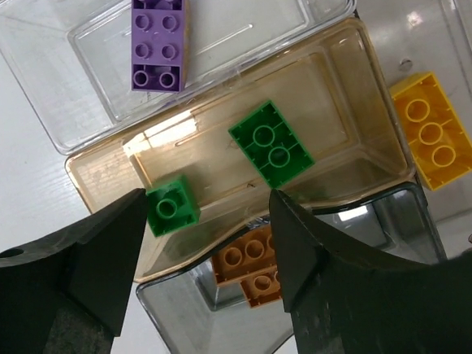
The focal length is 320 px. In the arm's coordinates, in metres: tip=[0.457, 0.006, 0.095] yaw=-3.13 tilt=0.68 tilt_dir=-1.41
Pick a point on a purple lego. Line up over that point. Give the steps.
Purple lego: at (160, 2)
Where the gripper would land: (225, 162)
Gap right in the image ≈ -0.036 m
Gap up in the image ≈ 0.100 m
Image right, in the arm's axes = (cos(yaw), sin(yaw)) = (cos(-3.13), sin(-3.13)) = (-1.000, -0.012)
Image up, in the arm's axes = (-sin(yaw), cos(yaw)) = (0.012, -1.000)
Move = gap right × image right + gap up × image up = -0.036 × (-1.000, -0.012) + 0.100 × (0.012, -1.000) = (0.037, -0.100) m
Goal = tip + move = (0.457, 0.006) + (0.037, -0.100) = (0.494, -0.094) m
Length of the move = √(0.037² + (-0.100)²) = 0.107 m
Already lined up (within 0.02 m)? 0.107 ≥ 0.02, so no
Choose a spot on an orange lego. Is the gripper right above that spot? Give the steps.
Orange lego: at (440, 144)
Where the gripper would land: (225, 162)
Gap right in the image ≈ 0.130 m
Gap up in the image ≈ 0.018 m
Image right, in the arm's axes = (cos(yaw), sin(yaw)) = (cos(-3.13), sin(-3.13)) = (-1.000, -0.012)
Image up, in the arm's axes = (-sin(yaw), cos(yaw)) = (0.012, -1.000)
Move = gap right × image right + gap up × image up = 0.130 × (-1.000, -0.012) + 0.018 × (0.012, -1.000) = (-0.130, -0.020) m
Goal = tip + move = (0.457, 0.006) + (-0.130, -0.020) = (0.327, -0.014) m
Length of the move = √((-0.130)² + (-0.020)²) = 0.132 m
Lined up (within 0.02 m)? 0.132 ≥ 0.02, so no
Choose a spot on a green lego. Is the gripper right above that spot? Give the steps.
Green lego: at (265, 137)
Where the gripper would land: (225, 162)
Gap right in the image ≈ 0.027 m
Gap up in the image ≈ 0.021 m
Image right, in the arm's axes = (cos(yaw), sin(yaw)) = (cos(-3.13), sin(-3.13)) = (-1.000, -0.012)
Image up, in the arm's axes = (-sin(yaw), cos(yaw)) = (0.012, -1.000)
Move = gap right × image right + gap up × image up = 0.027 × (-1.000, -0.012) + 0.021 × (0.012, -1.000) = (-0.027, -0.021) m
Goal = tip + move = (0.457, 0.006) + (-0.027, -0.021) = (0.430, -0.015) m
Length of the move = √((-0.027)² + (-0.021)²) = 0.034 m
Lined up (within 0.02 m)? 0.034 ≥ 0.02, so no
